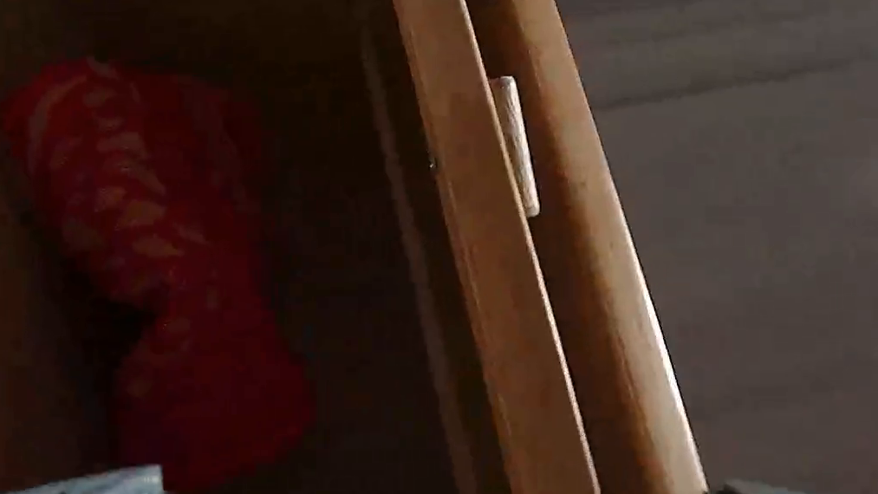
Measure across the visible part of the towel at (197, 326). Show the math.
Physical size: about 16.8 cm
Edges: (103, 61), (249, 472)
Size in the image = sqrt((249 - 103)^2 + (472 - 61)^2) = 436 px
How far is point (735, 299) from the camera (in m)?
1.173
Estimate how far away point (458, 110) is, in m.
0.229
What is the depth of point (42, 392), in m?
0.291
